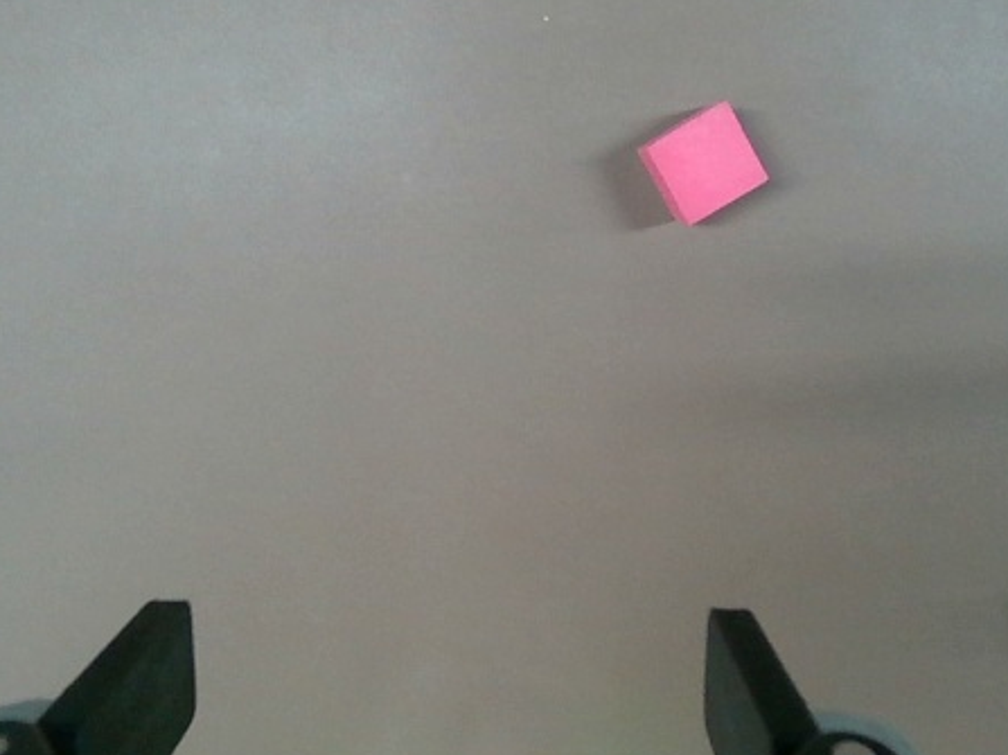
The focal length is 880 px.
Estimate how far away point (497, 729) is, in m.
0.711
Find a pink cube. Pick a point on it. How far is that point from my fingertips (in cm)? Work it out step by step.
Where the fingertips would meet: at (450, 657), depth ≈ 16.4 cm
Pink cube: at (702, 161), depth ≈ 56.6 cm
Ahead = object depth − fingertip depth = 56.6 − 16.4 = 40.2 cm
Right of the fingertips ≈ 13.8 cm
Down from the fingertips ≈ -17.0 cm
Straight-line distance = √(ahead² + right² + down²) = √(40.2² + 13.8² + (-17.0)²) = 45.8 cm
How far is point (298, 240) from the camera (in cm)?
64.7
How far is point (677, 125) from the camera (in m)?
0.618
